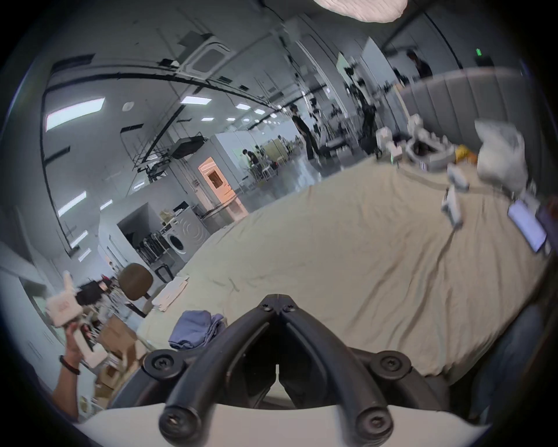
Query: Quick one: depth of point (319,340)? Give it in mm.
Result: 64
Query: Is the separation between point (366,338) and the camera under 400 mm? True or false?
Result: true
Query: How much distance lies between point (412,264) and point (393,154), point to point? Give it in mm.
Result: 694
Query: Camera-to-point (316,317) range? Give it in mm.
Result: 326
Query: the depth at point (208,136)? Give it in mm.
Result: 6805
